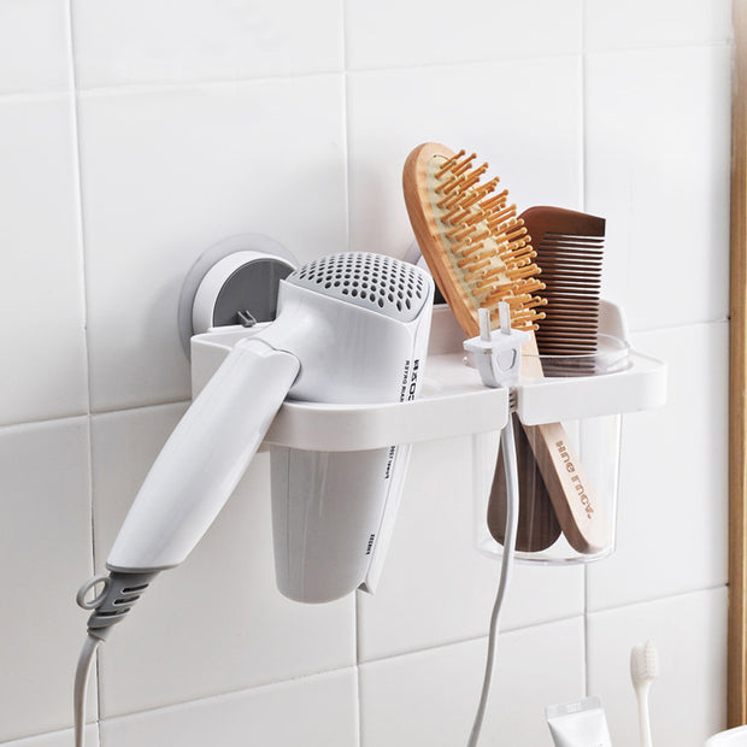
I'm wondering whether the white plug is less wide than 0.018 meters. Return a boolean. false
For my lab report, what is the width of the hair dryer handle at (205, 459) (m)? 0.039
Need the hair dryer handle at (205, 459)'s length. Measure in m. 0.128
